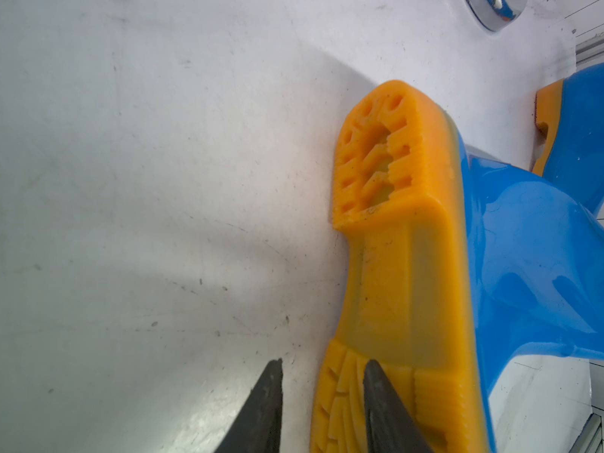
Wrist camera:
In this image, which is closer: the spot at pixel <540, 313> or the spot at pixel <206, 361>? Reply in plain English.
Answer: The spot at pixel <206, 361> is nearer.
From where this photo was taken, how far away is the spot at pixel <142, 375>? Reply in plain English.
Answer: Estimated at 96 millimeters.
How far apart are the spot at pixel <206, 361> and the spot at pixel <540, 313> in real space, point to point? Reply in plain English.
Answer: Approximately 188 millimeters.
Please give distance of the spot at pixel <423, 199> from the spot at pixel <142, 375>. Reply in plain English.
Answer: It's about 121 millimeters.
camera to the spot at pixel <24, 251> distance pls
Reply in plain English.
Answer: It's roughly 81 millimeters from the lens.
